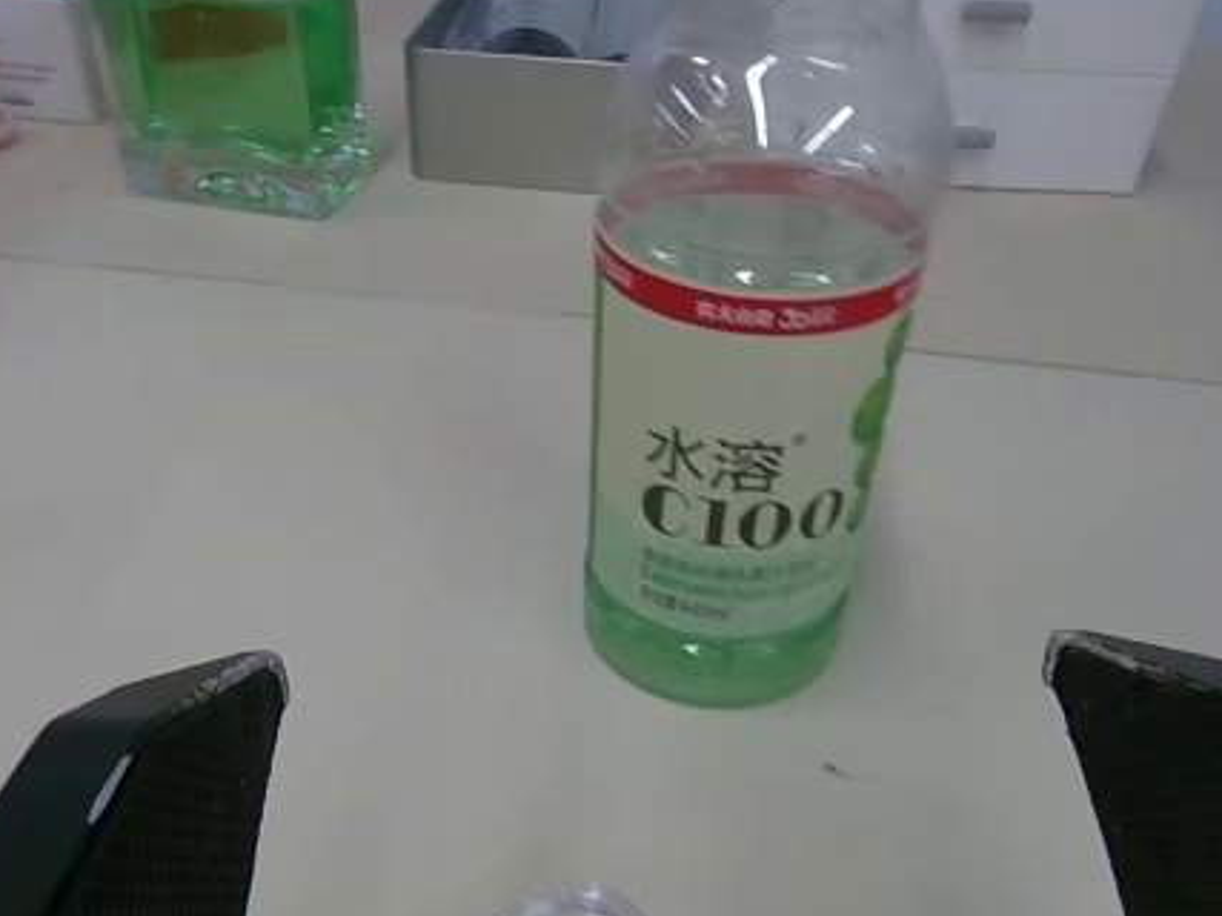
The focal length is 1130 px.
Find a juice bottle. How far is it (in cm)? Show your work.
Position in the image: (748, 410)
Opposite edges: (596, 266), (906, 335)
Apparent size = √((906 − 596)² + (335 − 266)²) = 318 px
True size ≈ 5.9 cm
Distance from the camera = focal length × true size / apparent size = 1130 × 5.9 / 318 = 21.0 cm
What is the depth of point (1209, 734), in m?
0.079
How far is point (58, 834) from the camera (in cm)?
6.5
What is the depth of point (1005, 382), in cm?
34.5
